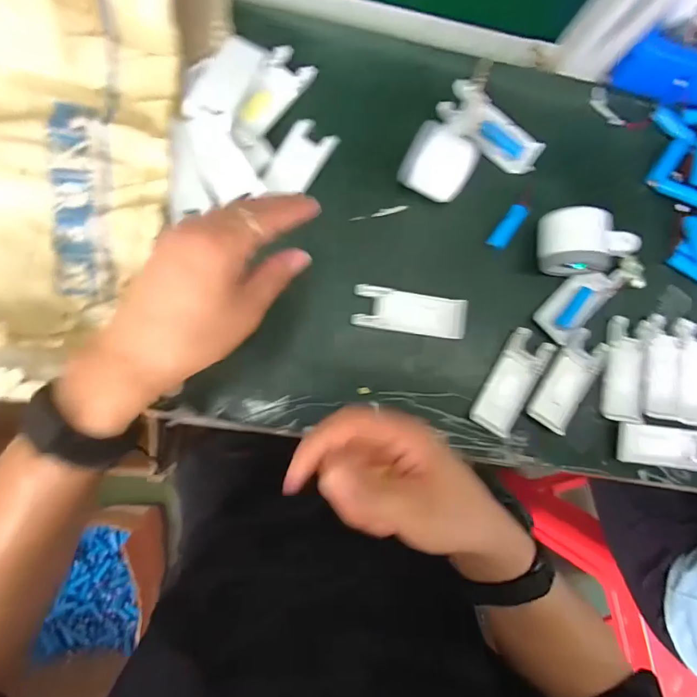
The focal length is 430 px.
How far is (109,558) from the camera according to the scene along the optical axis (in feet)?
3.527

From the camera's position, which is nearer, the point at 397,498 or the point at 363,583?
the point at 397,498

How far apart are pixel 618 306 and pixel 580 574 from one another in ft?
2.296

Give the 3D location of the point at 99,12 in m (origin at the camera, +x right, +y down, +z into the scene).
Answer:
(-0.197, -0.266, 0.337)

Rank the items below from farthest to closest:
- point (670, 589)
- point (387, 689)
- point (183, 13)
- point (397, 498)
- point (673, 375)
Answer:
1. point (670, 589)
2. point (673, 375)
3. point (183, 13)
4. point (387, 689)
5. point (397, 498)

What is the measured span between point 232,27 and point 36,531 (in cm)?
46.2

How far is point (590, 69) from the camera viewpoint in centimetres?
42.6

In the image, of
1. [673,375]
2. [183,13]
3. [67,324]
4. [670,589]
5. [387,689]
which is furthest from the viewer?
[670,589]

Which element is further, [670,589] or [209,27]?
[670,589]

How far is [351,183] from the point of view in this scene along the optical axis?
0.423 m

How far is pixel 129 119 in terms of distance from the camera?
35.9cm

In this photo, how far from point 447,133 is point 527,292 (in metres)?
0.173

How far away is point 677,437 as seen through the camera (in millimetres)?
447

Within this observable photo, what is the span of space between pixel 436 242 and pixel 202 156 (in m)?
0.233

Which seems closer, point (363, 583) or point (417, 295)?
point (363, 583)

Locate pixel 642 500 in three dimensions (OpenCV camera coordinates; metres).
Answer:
(0.436, 0.223, 0.634)

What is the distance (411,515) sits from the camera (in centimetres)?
23.3

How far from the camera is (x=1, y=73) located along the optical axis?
336mm

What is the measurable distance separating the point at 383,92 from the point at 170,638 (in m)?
0.500

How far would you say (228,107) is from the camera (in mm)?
386

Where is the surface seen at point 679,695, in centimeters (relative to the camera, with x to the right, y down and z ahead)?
(58.9, 61.7, 76.6)

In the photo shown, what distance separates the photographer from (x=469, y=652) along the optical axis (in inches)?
13.39

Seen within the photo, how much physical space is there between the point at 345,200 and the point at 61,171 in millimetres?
243
